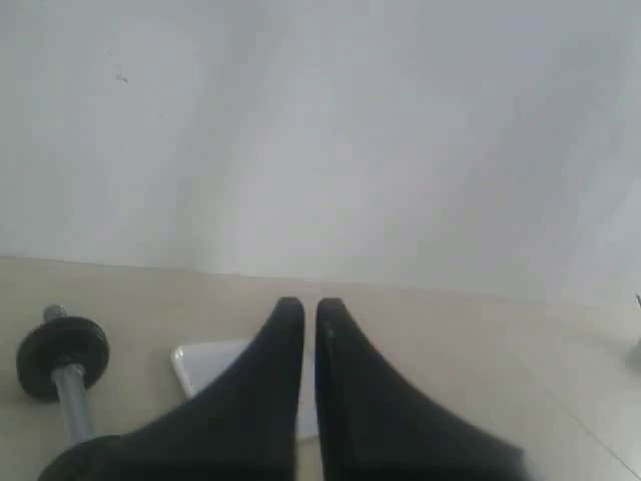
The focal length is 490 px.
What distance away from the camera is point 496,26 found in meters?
0.795

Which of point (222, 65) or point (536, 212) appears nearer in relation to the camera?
point (222, 65)

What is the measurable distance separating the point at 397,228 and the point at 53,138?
597 millimetres

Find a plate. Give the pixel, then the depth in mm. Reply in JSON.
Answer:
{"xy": [63, 358], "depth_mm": 542}

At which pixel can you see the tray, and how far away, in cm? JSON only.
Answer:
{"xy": [210, 365], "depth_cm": 69.4}

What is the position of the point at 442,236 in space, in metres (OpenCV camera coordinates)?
(0.249, 0.037, 0.995)

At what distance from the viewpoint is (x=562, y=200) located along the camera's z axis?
3.442 feet

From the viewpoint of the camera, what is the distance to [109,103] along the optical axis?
69.6 cm

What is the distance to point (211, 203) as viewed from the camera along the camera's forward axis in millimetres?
822

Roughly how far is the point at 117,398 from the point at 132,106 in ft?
1.284

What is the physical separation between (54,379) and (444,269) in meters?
0.750

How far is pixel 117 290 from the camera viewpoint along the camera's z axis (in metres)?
0.787

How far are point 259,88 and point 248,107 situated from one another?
33 millimetres

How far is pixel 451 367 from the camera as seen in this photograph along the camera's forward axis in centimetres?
82.0

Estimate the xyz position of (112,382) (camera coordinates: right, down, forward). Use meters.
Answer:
(-0.253, 0.201, 0.611)

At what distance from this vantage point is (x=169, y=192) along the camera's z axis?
31.11 inches

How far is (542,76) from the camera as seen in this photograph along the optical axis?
2.866ft

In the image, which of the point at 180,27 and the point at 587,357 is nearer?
the point at 180,27
